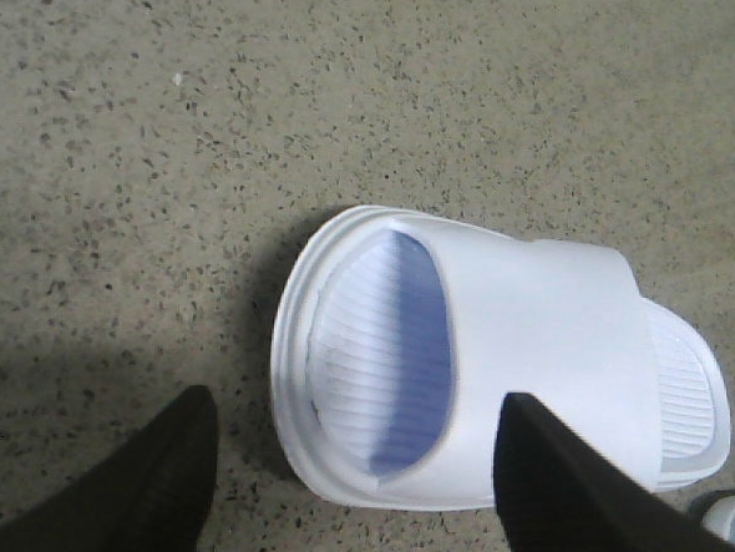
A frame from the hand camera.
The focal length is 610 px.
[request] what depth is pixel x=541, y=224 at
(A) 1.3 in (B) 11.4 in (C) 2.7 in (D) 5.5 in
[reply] B
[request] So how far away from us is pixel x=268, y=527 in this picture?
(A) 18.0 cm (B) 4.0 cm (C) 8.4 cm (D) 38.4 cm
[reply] A
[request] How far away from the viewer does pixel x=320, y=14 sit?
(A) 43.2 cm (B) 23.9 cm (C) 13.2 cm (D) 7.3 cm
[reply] B
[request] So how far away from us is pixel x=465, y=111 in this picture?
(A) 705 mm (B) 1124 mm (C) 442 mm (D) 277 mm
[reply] D
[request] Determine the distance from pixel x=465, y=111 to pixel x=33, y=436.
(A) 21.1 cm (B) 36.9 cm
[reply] A
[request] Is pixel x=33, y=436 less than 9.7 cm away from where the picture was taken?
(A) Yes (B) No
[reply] B
